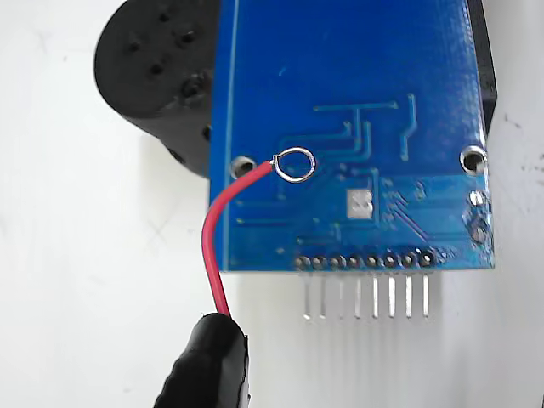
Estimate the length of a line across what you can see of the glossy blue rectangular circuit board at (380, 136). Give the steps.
Real span ≈ 8.6 cm
Opposite edges: (212, 136), (484, 136)
Span in pixels = 484 - 212 = 272 px
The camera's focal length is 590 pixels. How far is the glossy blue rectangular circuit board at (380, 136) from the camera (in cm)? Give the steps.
Distance = focal length * real span / span in pixels = 590 * 8.6 / 272 = 18.7 cm
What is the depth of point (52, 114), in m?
0.301
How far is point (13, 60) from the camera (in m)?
0.322
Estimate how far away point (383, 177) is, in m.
0.174
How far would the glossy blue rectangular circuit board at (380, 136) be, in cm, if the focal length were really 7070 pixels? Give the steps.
Distance = focal length * real span / span in pixels = 7070 * 8.6 / 272 = 223.5 cm
